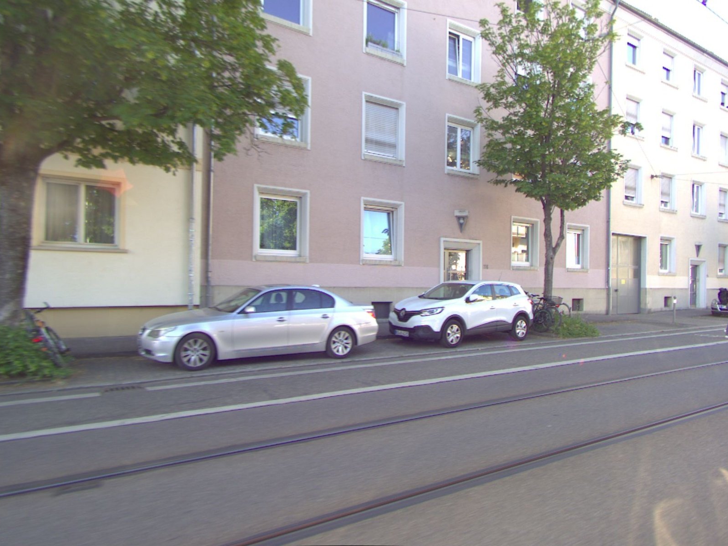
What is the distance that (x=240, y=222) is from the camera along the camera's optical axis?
11.9 m

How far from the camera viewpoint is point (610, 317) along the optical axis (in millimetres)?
17614

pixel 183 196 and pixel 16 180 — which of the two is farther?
pixel 183 196

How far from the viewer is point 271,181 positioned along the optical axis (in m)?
12.3

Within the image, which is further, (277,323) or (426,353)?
(426,353)

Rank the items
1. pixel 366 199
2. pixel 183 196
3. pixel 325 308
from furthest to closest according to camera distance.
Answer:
1. pixel 366 199
2. pixel 183 196
3. pixel 325 308

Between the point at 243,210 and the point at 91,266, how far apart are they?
3.82 meters

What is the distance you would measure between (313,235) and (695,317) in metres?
16.1

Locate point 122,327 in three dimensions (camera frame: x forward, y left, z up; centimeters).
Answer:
(1039, 570, -124)

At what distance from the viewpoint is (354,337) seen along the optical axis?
948 cm

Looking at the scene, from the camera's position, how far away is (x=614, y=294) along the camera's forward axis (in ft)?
71.7

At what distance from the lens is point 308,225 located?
42.5ft

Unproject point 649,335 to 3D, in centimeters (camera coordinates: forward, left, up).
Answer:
(1243, -779, -164)

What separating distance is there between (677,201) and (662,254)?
9.53 ft

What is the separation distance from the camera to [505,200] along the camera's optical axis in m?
17.4

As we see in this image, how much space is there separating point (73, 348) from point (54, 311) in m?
1.97

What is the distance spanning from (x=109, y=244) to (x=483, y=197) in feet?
40.8

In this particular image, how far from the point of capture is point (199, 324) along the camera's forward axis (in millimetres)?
7735

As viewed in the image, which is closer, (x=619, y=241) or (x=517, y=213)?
(x=517, y=213)

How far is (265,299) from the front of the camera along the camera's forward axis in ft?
32.8

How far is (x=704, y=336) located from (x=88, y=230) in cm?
1581

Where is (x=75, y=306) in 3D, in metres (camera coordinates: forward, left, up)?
(10.02, 6.57, -0.74)

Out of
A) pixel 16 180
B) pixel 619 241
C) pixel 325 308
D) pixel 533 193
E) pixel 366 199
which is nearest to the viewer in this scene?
pixel 16 180
